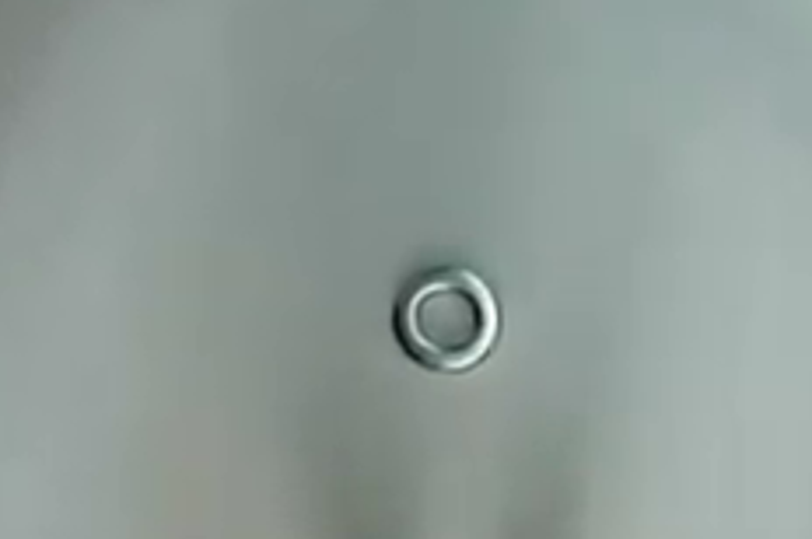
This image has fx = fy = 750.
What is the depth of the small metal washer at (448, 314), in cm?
14.1
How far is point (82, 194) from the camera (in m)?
0.142
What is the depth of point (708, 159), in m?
0.140
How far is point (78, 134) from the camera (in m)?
0.145
